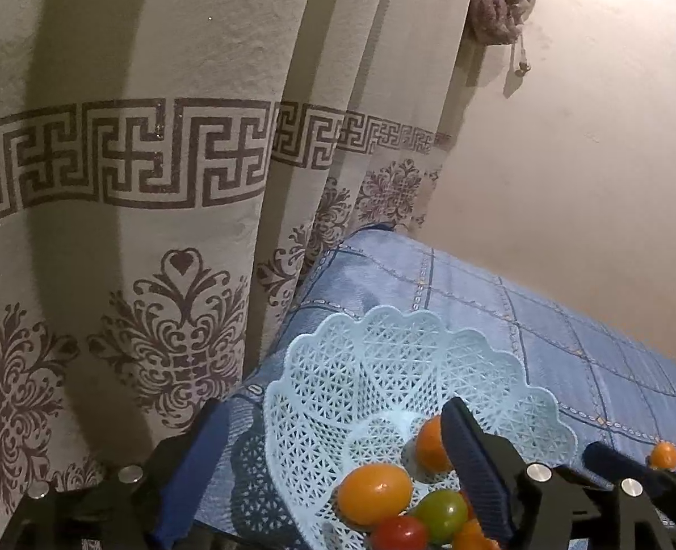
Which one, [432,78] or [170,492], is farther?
[432,78]

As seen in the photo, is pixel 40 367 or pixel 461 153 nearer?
pixel 40 367

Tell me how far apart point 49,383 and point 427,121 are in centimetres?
73.8

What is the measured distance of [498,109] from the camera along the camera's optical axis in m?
0.97

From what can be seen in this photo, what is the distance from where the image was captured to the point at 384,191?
2.085 ft

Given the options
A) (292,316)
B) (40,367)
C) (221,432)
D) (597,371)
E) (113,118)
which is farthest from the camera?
(597,371)

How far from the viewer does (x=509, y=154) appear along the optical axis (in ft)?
3.31

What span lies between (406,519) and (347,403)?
0.328 ft

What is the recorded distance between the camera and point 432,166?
106.7 centimetres

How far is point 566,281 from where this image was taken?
1072mm

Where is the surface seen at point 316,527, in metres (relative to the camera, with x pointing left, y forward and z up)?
(0.010, 0.134, -0.119)

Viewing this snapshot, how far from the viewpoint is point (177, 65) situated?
11.3 cm

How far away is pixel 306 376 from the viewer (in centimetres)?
21.3

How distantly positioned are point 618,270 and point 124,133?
140.0 cm

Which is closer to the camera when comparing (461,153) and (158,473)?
(158,473)

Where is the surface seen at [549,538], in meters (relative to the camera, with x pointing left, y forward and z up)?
(-0.043, 0.044, -0.050)

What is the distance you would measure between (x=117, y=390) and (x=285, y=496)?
14.3 centimetres

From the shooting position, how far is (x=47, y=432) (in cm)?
15.7

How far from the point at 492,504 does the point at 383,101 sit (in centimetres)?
44.8

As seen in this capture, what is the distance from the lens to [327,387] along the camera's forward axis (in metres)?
0.23

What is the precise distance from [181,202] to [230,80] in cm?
5.8

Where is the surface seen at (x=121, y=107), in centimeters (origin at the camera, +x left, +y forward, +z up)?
(9.0, 11.6, 7.4)

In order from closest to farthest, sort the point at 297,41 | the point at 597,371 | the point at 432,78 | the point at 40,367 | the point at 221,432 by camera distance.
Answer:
the point at 221,432
the point at 40,367
the point at 297,41
the point at 597,371
the point at 432,78
